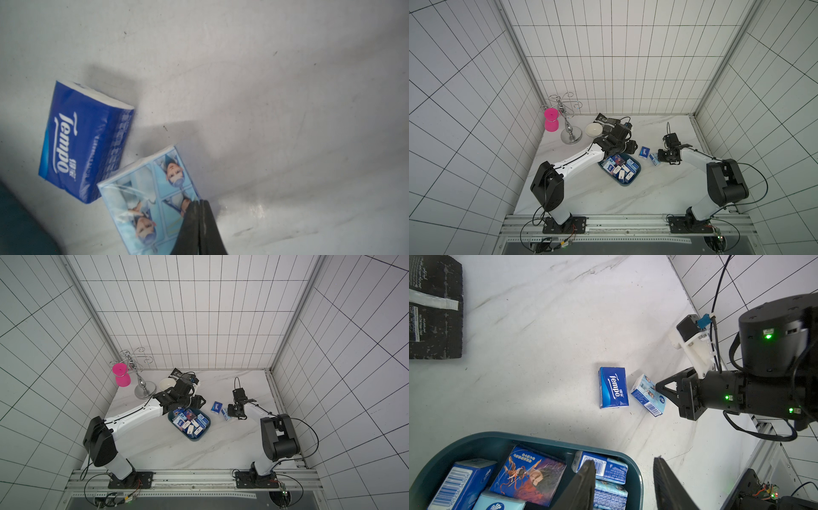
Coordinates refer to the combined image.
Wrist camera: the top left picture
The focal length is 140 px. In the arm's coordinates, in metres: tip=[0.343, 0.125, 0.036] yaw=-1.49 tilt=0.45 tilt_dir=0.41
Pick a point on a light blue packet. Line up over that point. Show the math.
Light blue packet: pixel (144, 198)
Going straight down, the gripper lands at: (203, 192)
Error right in the picture ≈ -0.029 m
Error up in the picture ≈ 0.013 m (measured parallel to the ground, though from here the point appears below the landing spot)
Picture right, in the arm's axes = (cos(yaw), sin(yaw)) = (cos(-1.49), sin(-1.49)) = (0.081, -0.997)
Picture up, in the arm's axes = (-sin(yaw), cos(yaw)) = (0.997, 0.081)
Move = error right × picture right + error up × picture up = -0.029 × (0.081, -0.997) + 0.013 × (0.997, 0.081) = (0.011, 0.030) m
Goal = tip + move = (0.343, 0.125) + (0.011, 0.030) = (0.354, 0.155) m
Distance to move = √(0.011² + 0.030²) = 0.032 m
Lined up to begin with (within 0.02 m)? 0.032 ≥ 0.02, so no
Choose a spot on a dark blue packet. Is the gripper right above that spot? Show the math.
Dark blue packet: pixel (83, 141)
Going straight down, the gripper lands at: (203, 192)
Error right in the picture ≈ -0.080 m
Error up in the picture ≈ 0.042 m
Picture right, in the arm's axes = (cos(yaw), sin(yaw)) = (cos(-1.49), sin(-1.49)) = (0.081, -0.997)
Picture up, in the arm's axes = (-sin(yaw), cos(yaw)) = (0.997, 0.081)
Move = error right × picture right + error up × picture up = -0.080 × (0.081, -0.997) + 0.042 × (0.997, 0.081) = (0.035, 0.083) m
Goal = tip + move = (0.343, 0.125) + (0.035, 0.083) = (0.378, 0.208) m
Distance to move = √(0.035² + 0.083²) = 0.090 m
Lined up (within 0.02 m)? 0.090 ≥ 0.02, so no
